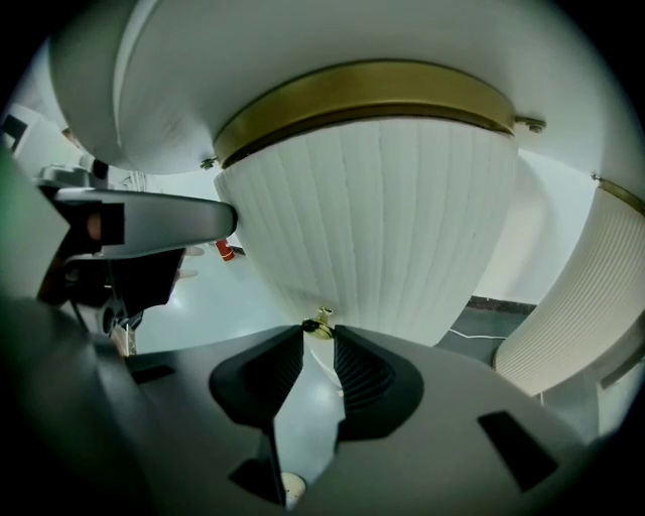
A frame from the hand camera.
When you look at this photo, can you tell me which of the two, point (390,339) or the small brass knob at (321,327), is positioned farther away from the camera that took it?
The small brass knob at (321,327).
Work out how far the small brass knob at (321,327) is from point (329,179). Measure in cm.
About 9.8 centimetres.
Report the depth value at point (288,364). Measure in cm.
About 9.1 centimetres.
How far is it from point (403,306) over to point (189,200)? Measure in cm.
About 16.1 centimetres.
